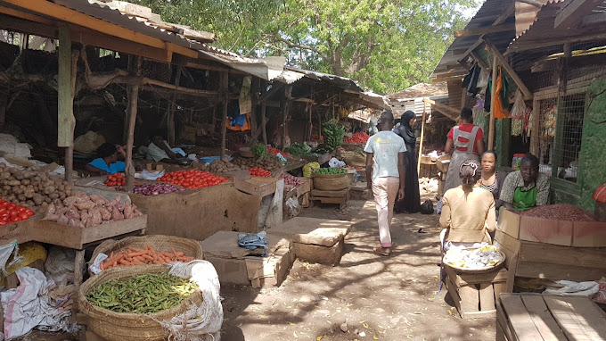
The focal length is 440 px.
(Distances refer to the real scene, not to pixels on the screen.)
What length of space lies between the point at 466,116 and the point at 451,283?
3.67m

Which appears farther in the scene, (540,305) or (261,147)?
(261,147)

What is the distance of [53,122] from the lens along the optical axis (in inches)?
410

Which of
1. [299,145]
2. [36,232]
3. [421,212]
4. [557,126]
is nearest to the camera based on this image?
[36,232]

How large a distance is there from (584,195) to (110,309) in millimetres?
5573

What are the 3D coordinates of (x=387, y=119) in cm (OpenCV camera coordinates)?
(135, -82, 709)

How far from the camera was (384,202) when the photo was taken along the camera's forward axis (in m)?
6.81

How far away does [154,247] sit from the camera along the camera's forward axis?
5016mm

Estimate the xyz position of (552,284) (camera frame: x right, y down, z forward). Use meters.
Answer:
(2.48, 1.13, 4.39)

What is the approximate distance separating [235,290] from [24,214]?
7.94ft

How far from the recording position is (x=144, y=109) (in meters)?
11.9

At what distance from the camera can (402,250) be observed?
24.3 ft

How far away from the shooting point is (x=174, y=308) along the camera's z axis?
132 inches

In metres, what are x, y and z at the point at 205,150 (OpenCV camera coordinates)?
(-2.47, -0.51, 11.15)

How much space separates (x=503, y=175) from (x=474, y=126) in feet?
3.30

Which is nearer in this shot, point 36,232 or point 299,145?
point 36,232

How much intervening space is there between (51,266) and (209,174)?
12.0ft

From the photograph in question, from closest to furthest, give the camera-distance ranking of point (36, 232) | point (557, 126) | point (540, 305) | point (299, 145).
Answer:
point (540, 305) < point (36, 232) < point (557, 126) < point (299, 145)

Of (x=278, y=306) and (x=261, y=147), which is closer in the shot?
(x=278, y=306)

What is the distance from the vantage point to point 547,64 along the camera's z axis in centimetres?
628

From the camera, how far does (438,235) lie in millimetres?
8406

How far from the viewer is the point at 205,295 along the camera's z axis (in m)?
3.63

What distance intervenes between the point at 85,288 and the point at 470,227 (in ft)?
12.7
